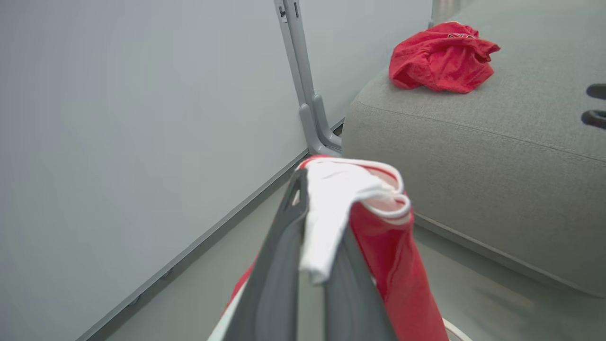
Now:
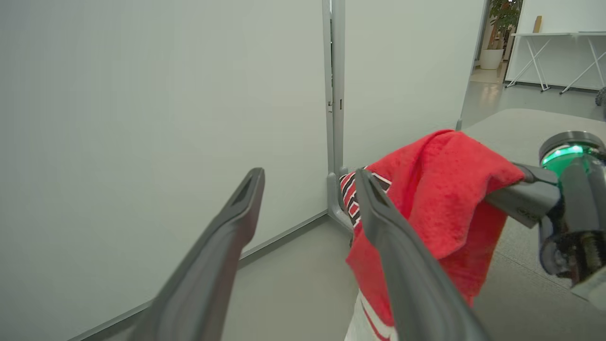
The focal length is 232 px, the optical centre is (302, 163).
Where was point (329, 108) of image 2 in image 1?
[283, 18]
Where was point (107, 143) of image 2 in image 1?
out of view
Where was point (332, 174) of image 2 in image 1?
[305, 106]
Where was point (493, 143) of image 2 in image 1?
[484, 25]
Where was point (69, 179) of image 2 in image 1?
out of view
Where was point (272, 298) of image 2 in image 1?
hidden
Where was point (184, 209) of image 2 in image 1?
[126, 186]
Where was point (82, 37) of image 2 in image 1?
out of view
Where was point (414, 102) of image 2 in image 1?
[383, 0]
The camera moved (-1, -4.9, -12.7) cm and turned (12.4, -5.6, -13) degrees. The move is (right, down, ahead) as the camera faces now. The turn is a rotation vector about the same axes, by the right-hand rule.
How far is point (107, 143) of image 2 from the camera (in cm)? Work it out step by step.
In image 1: out of view, so can't triangulate
Depth by eye ≈ 45.3 cm
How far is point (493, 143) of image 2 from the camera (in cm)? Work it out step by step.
In image 1: (484, 25)
Lens distortion: too large to triangulate
Depth by eye ≈ 69.9 cm
